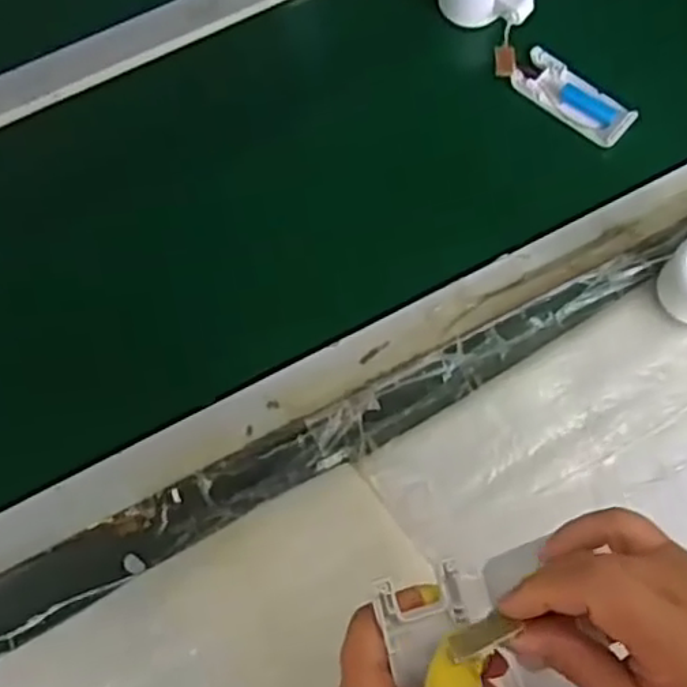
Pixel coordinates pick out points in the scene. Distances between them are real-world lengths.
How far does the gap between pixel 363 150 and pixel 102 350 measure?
349mm

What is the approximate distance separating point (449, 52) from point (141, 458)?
0.512m

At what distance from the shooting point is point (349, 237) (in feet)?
3.002

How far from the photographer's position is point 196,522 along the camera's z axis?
56.5 centimetres

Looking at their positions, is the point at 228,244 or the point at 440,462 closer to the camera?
the point at 440,462

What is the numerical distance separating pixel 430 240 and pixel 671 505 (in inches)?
17.23

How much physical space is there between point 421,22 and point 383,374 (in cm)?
40.7

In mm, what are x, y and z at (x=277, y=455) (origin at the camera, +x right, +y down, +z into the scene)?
(-48, 83, 581)

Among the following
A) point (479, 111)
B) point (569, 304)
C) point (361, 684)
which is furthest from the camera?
point (479, 111)

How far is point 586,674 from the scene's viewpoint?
0.297 meters

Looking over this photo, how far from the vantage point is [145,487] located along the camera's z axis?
1.881ft

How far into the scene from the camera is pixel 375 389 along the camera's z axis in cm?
59.1

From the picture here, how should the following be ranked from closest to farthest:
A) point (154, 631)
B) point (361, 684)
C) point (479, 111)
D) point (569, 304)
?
point (361, 684) < point (154, 631) < point (569, 304) < point (479, 111)

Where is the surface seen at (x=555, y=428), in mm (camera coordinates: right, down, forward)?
(155, 63, 569)

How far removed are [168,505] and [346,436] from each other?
13.7cm

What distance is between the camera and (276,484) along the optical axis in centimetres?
57.4

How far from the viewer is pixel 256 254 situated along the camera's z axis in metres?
0.910

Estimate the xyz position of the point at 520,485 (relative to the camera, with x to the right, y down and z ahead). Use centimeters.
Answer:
(12.8, 10.3, 56.1)

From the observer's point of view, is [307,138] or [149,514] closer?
[149,514]

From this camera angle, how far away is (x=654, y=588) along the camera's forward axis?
0.922ft

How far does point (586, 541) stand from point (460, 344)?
28.7 cm

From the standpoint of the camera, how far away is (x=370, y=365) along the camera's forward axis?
600 millimetres

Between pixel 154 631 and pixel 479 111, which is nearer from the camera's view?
pixel 154 631
